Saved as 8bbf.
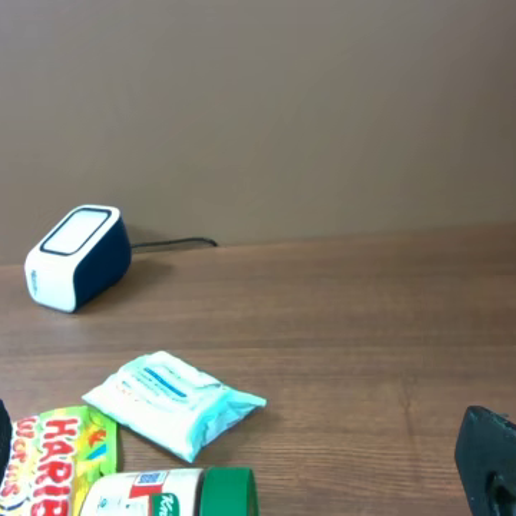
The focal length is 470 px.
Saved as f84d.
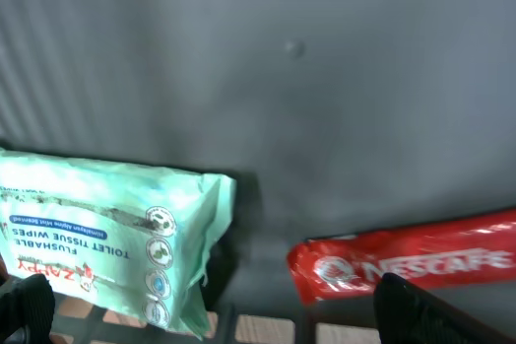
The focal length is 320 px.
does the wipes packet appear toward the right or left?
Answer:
left
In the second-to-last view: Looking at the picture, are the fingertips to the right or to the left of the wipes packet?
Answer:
right
